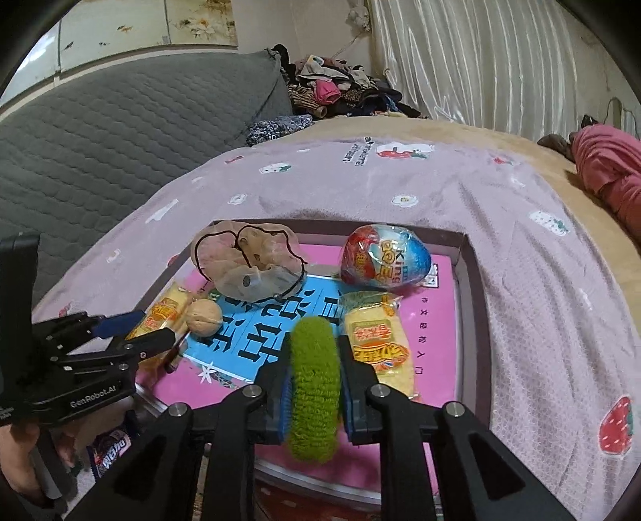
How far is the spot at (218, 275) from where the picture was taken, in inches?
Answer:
8.1 in
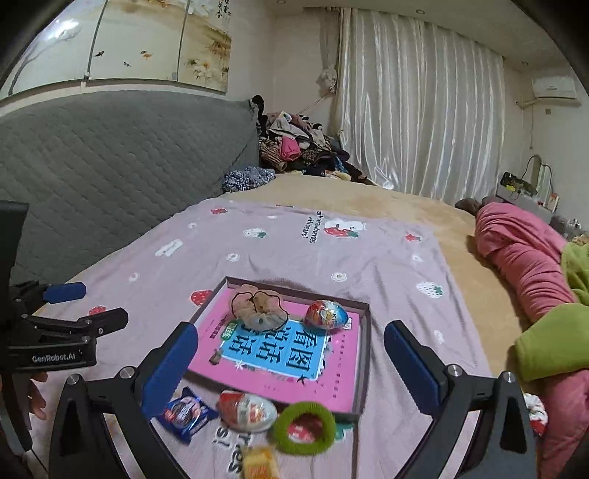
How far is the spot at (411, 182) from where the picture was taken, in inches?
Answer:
87.5 in
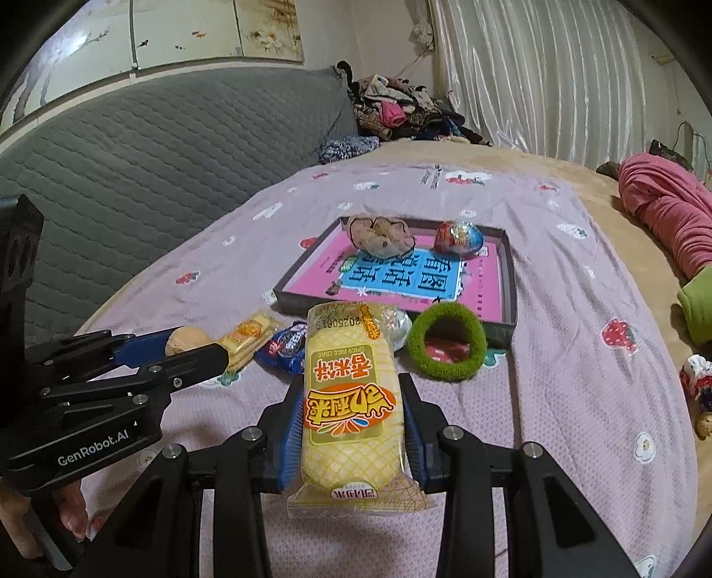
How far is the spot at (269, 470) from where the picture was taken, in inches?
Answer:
2.6 in
